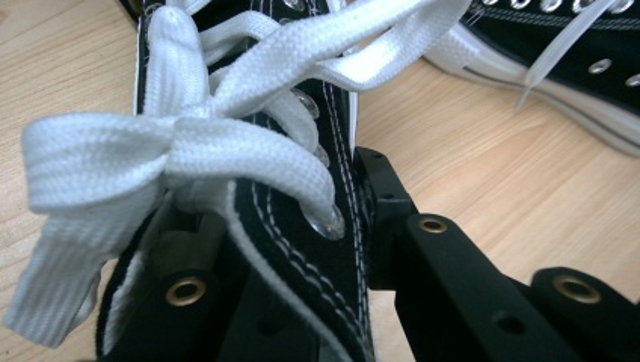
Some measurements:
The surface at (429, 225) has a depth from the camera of 7.8 cm.
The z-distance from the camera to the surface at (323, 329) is 6.1 cm.
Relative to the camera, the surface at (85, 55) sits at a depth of 18.6 cm.
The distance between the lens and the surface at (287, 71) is 7.6 cm.
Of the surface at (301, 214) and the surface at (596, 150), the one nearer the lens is the surface at (301, 214).
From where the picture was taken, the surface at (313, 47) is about 7.5 cm away.
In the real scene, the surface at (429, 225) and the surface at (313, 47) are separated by 5.0 cm, point to point.
